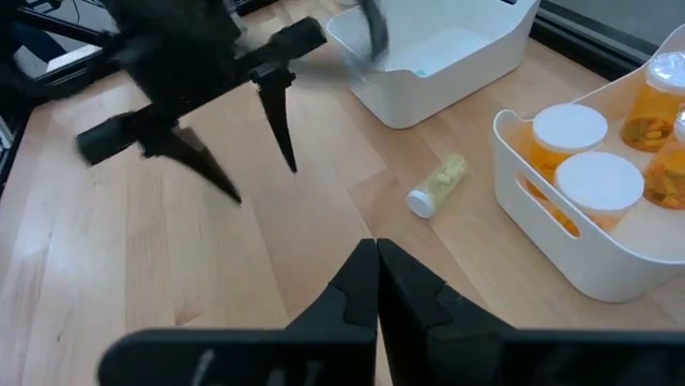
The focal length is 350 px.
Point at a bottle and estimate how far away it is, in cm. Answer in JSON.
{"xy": [426, 197], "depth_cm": 29.2}
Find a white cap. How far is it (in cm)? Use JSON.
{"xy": [569, 124], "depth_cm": 24.1}
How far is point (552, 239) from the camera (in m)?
0.236
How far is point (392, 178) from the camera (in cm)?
33.8
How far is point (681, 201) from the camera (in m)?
0.248
